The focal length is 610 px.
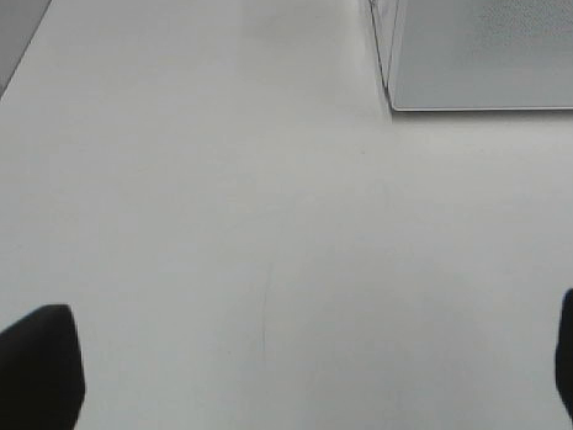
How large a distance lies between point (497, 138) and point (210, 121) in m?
0.26

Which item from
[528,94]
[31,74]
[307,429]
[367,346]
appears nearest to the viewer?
[307,429]

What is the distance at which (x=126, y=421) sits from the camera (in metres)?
0.38

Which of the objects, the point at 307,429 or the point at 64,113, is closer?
the point at 307,429

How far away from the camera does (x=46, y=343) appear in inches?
4.30

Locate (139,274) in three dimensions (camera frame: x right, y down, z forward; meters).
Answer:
(-0.106, 0.042, 0.450)

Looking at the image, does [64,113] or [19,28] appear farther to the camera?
[19,28]

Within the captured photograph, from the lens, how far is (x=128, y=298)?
0.44 meters

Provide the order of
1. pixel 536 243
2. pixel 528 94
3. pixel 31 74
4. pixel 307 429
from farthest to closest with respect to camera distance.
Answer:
pixel 31 74
pixel 528 94
pixel 536 243
pixel 307 429

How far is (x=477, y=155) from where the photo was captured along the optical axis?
1.693ft

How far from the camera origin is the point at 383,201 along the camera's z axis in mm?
488

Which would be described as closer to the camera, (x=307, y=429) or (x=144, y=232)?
(x=307, y=429)

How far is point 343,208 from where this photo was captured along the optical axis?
48.4cm

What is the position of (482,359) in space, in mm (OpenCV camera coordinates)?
(128, 94, 401)

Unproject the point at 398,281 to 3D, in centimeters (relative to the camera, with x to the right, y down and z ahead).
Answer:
(8.1, 4.8, 43.9)

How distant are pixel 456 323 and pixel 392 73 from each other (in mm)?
220

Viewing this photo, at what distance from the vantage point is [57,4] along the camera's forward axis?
26.75 inches

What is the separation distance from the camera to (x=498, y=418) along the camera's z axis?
1.233 ft

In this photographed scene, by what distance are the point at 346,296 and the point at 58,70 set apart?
1.227ft

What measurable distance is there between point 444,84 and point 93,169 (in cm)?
30.6

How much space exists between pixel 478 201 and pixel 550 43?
0.14 metres

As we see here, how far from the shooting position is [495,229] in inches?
18.35

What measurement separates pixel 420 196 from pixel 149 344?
9.27 inches
